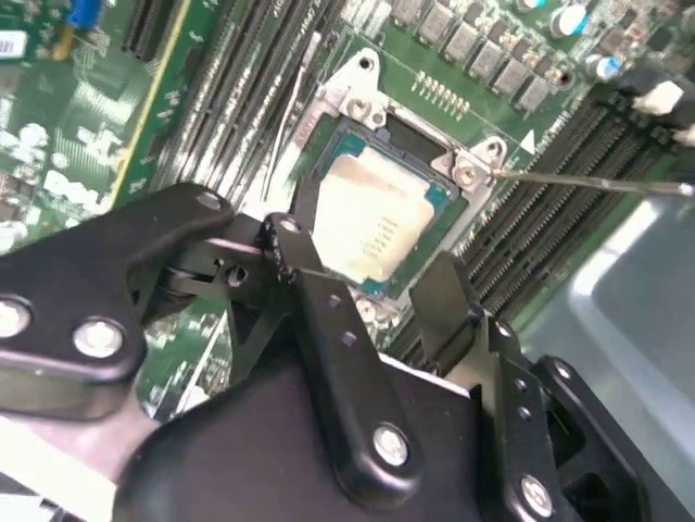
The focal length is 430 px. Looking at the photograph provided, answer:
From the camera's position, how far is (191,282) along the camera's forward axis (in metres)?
0.098

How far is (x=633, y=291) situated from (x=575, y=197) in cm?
4.2

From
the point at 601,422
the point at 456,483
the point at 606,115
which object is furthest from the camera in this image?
the point at 606,115

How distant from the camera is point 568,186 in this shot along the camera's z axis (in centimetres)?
16.6

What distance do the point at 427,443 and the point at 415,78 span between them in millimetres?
123

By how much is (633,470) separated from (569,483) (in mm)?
13

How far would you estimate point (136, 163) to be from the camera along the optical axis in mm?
138

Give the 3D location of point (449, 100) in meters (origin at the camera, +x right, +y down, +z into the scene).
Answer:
(0.037, -0.057, 0.154)

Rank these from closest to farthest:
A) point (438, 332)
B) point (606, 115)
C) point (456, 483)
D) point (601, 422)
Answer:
point (456, 483) → point (601, 422) → point (438, 332) → point (606, 115)

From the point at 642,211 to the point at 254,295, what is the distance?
0.520 ft

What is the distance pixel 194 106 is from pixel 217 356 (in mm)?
115

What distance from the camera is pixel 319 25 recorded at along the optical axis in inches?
5.62

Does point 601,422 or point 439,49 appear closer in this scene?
point 601,422

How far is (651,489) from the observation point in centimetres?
8.3

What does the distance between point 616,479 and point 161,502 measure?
8.7 centimetres

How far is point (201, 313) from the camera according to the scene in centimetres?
19.6

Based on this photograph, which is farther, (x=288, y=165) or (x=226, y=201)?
(x=288, y=165)

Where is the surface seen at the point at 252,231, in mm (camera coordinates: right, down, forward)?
(-24, -7, 110)

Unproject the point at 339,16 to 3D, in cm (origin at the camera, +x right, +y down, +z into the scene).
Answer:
(-0.2, -8.1, 14.2)

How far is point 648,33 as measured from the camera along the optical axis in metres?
0.145

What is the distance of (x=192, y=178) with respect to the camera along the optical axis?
16.5 cm

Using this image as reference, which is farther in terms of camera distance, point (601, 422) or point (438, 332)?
point (438, 332)

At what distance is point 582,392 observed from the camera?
10.6cm
